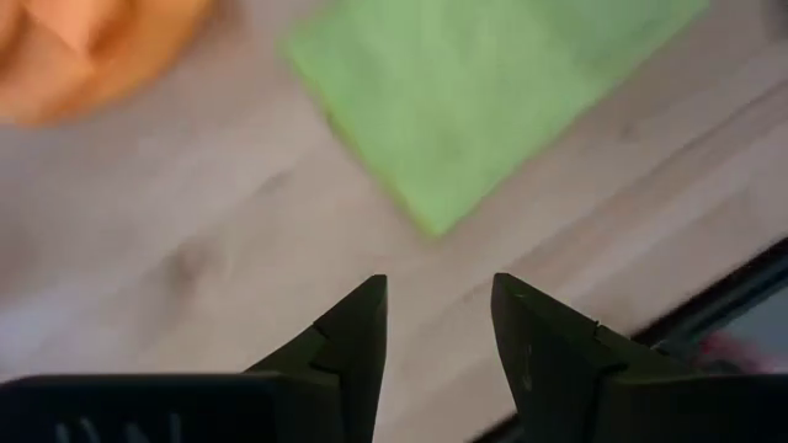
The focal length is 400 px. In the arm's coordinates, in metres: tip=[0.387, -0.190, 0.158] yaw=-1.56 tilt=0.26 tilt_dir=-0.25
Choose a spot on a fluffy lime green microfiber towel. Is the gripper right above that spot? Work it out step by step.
Fluffy lime green microfiber towel: pixel (452, 81)
Spot straight below the gripper: (397, 232)
Gap right in the image ≈ 0.035 m
Gap up in the image ≈ 0.099 m
Image right, in the arm's axes = (cos(yaw), sin(yaw)) = (cos(-1.56), sin(-1.56)) = (0.011, -1.000)
Image up, in the arm's axes = (-sin(yaw), cos(yaw)) = (1.000, 0.011)
Move = gap right × image right + gap up × image up = 0.035 × (0.011, -1.000) + 0.099 × (1.000, 0.011) = (0.099, -0.034) m
New position = tip + move = (0.387, -0.190) + (0.099, -0.034) = (0.486, -0.224) m
Distance to move = √(0.099² + (-0.034)²) = 0.105 m
Lined up (within 0.02 m)? 0.105 ≥ 0.02, so no
